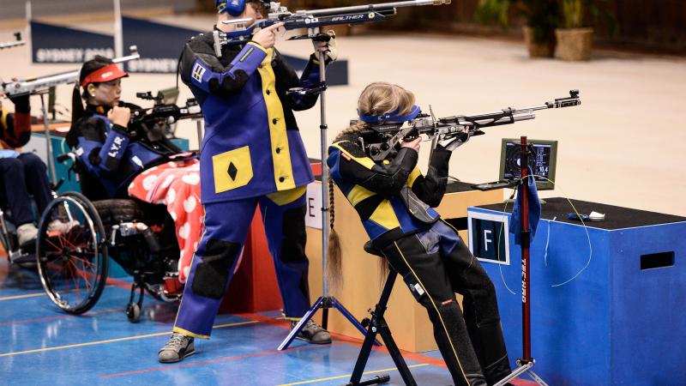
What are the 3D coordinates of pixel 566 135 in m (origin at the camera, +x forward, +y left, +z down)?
(23.06, -2.19, -0.56)

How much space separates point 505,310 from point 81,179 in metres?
3.81

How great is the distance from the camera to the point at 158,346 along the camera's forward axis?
11.8 metres

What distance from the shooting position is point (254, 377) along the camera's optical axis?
1063 centimetres

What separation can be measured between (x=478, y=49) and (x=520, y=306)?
29.2 meters

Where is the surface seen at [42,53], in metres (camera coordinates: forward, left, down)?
(35.16, 4.50, -2.09)

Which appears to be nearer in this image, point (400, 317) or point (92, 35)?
point (400, 317)

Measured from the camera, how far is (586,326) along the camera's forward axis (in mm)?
9422

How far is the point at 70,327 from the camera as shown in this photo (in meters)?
12.7

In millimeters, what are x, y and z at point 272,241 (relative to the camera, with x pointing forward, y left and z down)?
(11656, 351, 240)

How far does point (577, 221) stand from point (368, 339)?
0.99 m

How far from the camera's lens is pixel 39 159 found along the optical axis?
14.5 metres

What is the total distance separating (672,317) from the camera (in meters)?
9.52

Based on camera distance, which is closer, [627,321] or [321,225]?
[627,321]

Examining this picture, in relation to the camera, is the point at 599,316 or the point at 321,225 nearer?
the point at 599,316

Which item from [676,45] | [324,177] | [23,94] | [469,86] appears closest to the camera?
[324,177]

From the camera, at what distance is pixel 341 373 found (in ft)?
34.9

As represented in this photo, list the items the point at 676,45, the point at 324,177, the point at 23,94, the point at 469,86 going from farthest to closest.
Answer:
the point at 676,45
the point at 469,86
the point at 23,94
the point at 324,177

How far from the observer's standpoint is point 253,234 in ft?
42.5

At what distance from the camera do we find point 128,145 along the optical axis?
12.9m

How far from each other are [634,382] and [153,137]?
15.0ft

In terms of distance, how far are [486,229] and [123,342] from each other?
257 centimetres

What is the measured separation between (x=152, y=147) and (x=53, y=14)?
4103cm
